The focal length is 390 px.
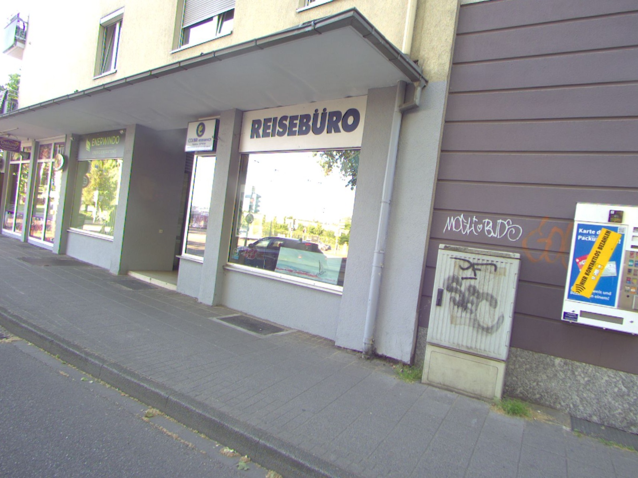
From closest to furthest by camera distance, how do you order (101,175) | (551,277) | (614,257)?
(614,257) → (551,277) → (101,175)

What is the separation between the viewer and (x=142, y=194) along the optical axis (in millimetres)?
8960

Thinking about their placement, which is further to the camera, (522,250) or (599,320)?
(522,250)

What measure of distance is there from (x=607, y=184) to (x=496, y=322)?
1592 millimetres

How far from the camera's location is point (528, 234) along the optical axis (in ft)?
12.5

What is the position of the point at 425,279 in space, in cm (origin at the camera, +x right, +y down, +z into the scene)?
(119, 43, 429)

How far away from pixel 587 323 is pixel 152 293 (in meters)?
6.68

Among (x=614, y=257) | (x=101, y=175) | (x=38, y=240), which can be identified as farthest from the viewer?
(x=38, y=240)

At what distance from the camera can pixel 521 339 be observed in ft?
12.3

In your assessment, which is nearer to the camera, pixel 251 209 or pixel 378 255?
pixel 378 255

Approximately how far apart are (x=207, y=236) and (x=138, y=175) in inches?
126

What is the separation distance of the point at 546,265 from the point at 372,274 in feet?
6.08

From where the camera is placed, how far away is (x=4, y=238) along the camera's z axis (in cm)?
1386

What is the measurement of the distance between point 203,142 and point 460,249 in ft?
16.4

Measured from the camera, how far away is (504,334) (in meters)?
3.55

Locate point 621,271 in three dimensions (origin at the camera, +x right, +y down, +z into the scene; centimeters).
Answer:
(256, 26, 319)

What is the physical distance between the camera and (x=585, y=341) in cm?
349

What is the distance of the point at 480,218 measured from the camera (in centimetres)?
405

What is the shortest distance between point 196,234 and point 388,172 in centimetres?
427

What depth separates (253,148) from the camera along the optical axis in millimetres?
6412

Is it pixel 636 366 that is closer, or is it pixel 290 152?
pixel 636 366

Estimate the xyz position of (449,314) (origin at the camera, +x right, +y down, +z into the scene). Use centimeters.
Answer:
(130, 72, 383)

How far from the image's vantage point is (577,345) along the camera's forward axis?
3528 mm
